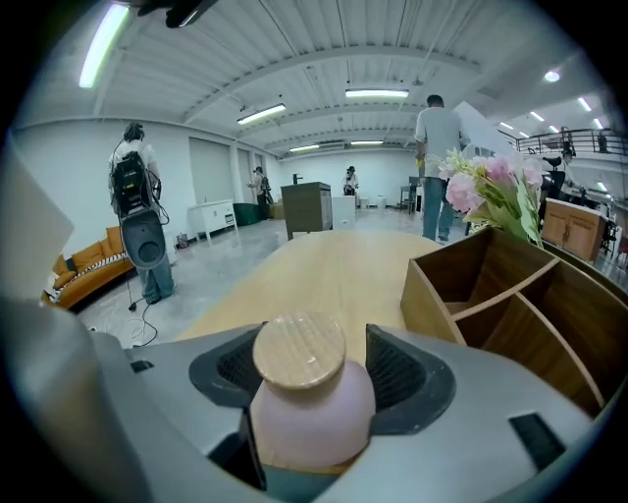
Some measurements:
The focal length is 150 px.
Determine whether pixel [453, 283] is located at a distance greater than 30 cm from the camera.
No.
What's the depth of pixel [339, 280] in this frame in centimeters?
Approximately 26 cm.
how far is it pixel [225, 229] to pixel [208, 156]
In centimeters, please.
Approximately 215 cm.
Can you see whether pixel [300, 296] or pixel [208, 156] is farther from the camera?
Pixel [208, 156].
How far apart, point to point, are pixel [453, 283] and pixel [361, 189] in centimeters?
Approximately 625 cm.
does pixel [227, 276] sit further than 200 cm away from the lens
No.
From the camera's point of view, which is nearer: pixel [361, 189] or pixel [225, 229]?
Pixel [225, 229].
